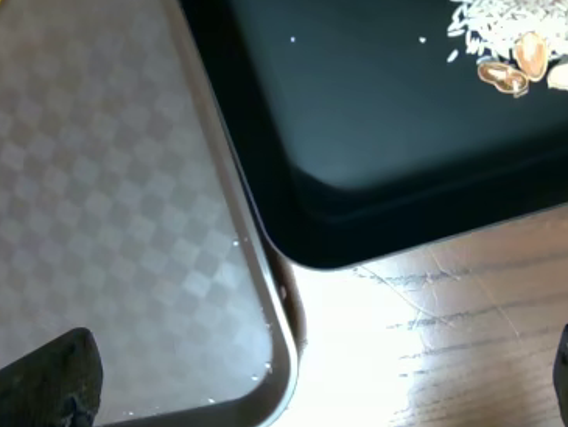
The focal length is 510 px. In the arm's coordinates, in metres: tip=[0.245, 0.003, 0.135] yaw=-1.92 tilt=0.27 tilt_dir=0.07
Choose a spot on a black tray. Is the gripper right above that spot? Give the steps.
Black tray: pixel (392, 155)
Spot straight below the gripper: (353, 204)
Gap right in the image ≈ 0.018 m
Gap up in the image ≈ 0.025 m
Image right, in the arm's axes = (cos(yaw), sin(yaw)) = (cos(-1.92), sin(-1.92)) = (-0.342, -0.940)
Image up, in the arm's axes = (-sin(yaw), cos(yaw)) = (0.940, -0.342)
Move = gap right * image right + gap up * image up = 0.018 * (-0.342, -0.940) + 0.025 * (0.940, -0.342) = (0.017, -0.025) m
Target = tip + move = (0.245, 0.003) + (0.017, -0.025) = (0.262, -0.022) m
Distance to move = sqrt(0.017^2 + (-0.025)^2) = 0.030 m
Lined up (within 0.02 m)? 0.030 >= 0.02, so no
